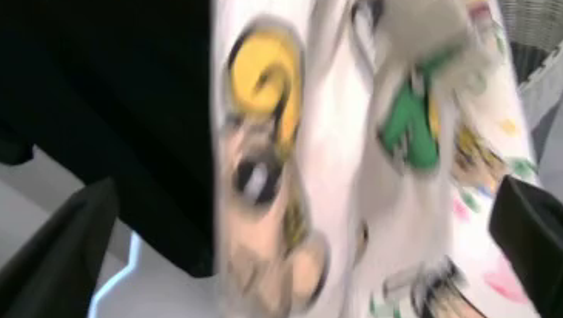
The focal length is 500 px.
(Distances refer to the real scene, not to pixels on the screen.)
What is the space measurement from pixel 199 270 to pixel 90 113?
370 millimetres

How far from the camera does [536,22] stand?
3.068 ft

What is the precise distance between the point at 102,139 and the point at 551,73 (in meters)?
0.688

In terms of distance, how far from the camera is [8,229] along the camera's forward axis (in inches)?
44.44

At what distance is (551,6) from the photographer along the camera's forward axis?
2.946ft

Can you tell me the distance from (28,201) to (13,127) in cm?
57.9

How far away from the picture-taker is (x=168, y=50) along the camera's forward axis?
2.112 feet

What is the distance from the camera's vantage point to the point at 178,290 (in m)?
1.352

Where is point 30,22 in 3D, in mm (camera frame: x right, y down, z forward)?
(-285, -154, 574)

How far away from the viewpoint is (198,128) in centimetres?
72.6

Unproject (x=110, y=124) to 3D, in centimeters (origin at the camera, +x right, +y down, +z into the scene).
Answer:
(-23.3, -4.7, 68.4)

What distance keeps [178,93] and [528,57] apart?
700mm

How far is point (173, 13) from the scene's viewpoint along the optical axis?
1.984ft

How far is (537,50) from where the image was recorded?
97.1 cm

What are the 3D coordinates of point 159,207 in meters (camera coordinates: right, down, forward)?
(-0.197, 0.079, 0.803)

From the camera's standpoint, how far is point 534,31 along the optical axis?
3.123 feet

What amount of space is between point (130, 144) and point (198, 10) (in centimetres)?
22.3
